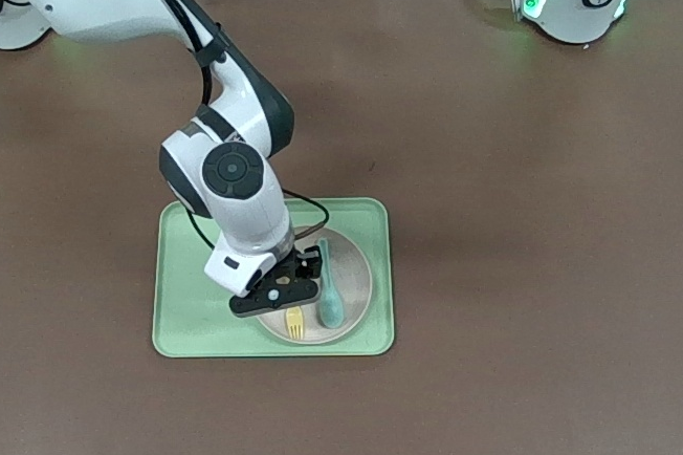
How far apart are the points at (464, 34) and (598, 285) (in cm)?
52.8
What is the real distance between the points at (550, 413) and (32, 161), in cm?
95.7
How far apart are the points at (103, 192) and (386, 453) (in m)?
0.64
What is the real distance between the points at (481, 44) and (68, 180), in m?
0.80
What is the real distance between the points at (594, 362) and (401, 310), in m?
0.31
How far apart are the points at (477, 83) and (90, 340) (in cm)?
81.5
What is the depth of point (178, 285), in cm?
113.1
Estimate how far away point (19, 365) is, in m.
1.09
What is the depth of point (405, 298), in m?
1.12
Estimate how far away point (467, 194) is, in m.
1.18
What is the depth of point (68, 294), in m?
1.13
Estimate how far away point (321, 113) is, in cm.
124.1
